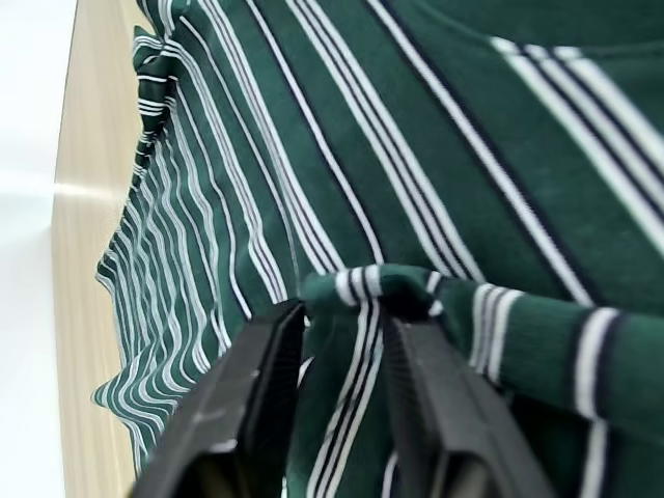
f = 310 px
The spot at pixel (25, 464) farther than the spot at pixel (347, 116) by (m)?
Answer: 0.402 m
Say the depth of the spot at pixel (439, 113). Use m.
Answer: 0.092 m
Seen from the camera, which is farther off, the spot at pixel (138, 50) or the spot at pixel (478, 166)?
Answer: The spot at pixel (138, 50)
